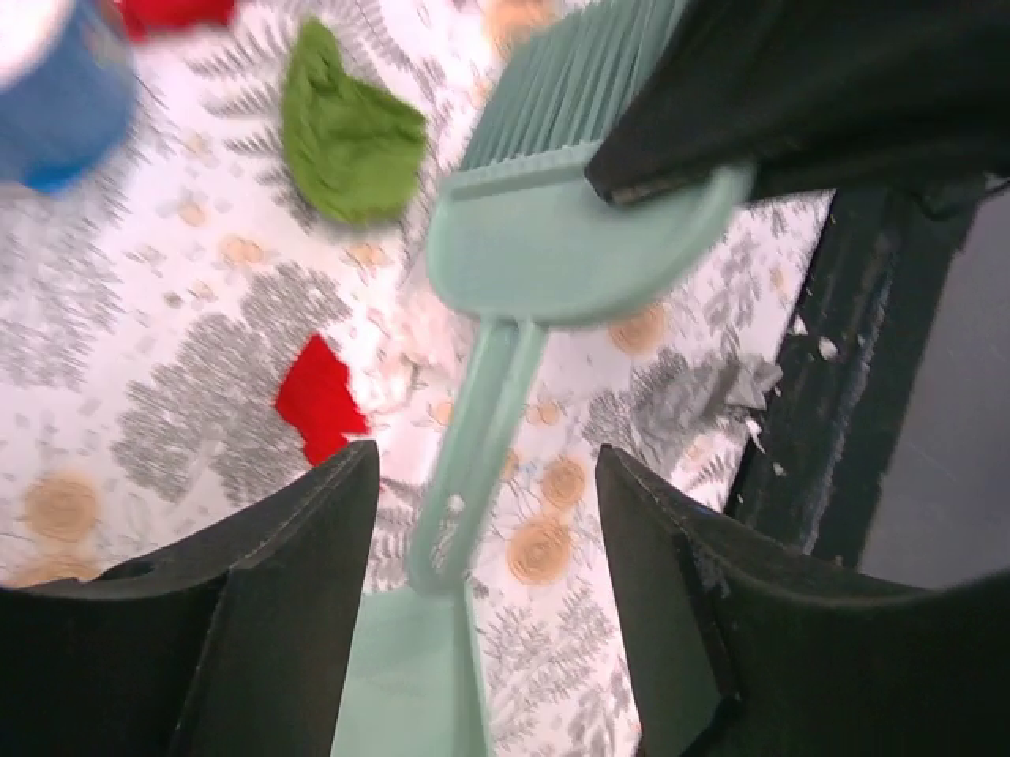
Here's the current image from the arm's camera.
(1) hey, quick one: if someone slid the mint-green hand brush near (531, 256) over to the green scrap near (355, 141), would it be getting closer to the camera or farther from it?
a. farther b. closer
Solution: a. farther
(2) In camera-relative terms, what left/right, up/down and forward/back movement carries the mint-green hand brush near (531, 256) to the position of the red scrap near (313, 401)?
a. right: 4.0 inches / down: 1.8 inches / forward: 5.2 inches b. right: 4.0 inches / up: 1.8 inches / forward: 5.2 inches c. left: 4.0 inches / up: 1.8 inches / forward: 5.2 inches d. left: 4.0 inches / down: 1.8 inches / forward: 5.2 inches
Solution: d. left: 4.0 inches / down: 1.8 inches / forward: 5.2 inches
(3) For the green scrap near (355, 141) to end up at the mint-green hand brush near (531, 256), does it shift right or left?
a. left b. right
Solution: b. right
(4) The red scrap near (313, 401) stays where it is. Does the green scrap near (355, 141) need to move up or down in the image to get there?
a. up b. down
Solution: b. down
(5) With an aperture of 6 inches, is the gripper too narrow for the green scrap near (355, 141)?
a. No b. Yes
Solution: a. No
